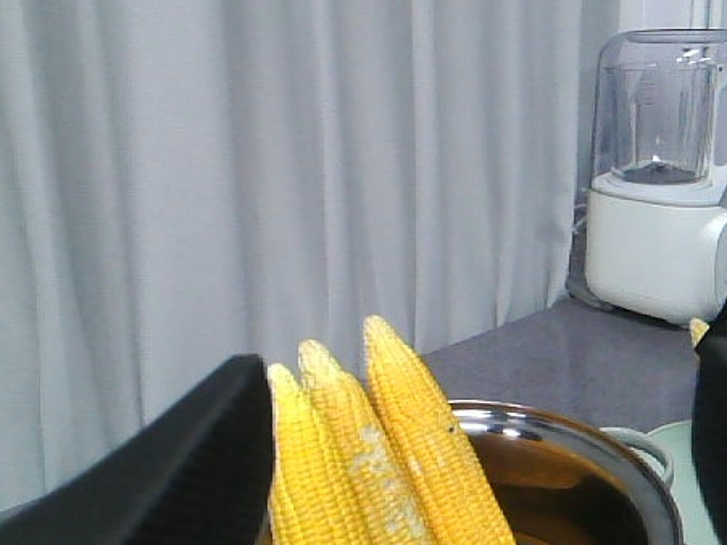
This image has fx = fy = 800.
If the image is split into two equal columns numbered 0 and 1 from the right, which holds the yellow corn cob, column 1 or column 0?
column 0
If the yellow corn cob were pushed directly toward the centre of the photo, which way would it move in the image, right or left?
left
